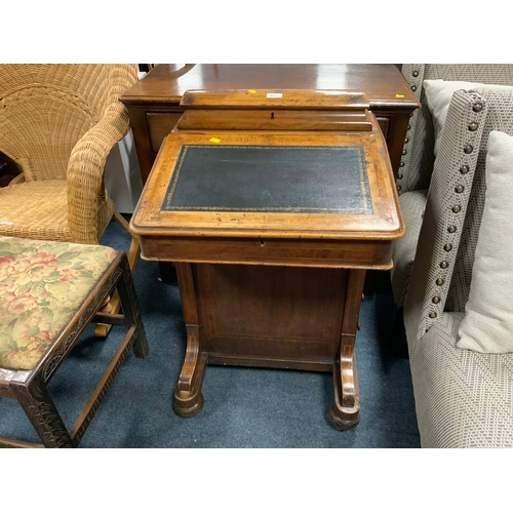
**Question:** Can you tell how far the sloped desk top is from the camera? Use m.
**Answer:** 1.34

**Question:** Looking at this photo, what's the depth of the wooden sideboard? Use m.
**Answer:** 1.78

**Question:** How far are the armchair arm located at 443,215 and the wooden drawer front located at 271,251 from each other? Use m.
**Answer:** 0.41

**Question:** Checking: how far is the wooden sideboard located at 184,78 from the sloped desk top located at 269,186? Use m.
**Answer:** 0.60

